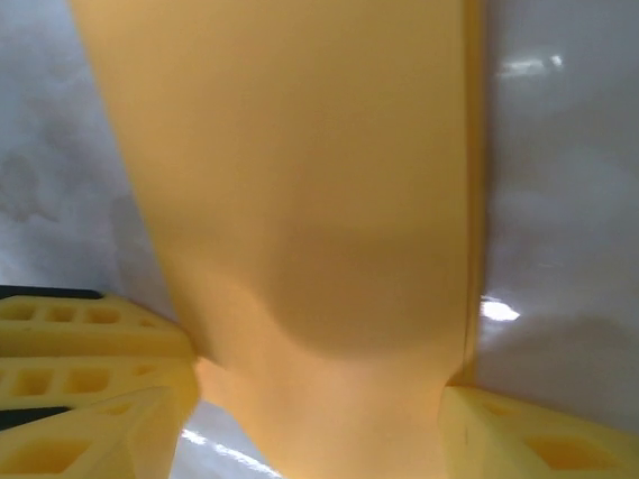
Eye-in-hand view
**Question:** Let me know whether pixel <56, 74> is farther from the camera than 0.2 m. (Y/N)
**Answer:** N

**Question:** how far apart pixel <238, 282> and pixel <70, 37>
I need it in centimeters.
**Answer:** 7.9 cm

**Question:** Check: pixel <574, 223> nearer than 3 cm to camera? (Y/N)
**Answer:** N

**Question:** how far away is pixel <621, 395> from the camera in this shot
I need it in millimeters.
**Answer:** 78 mm

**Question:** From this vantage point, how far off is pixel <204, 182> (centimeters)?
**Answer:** 10.8 cm

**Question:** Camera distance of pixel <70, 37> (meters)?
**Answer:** 0.114 m

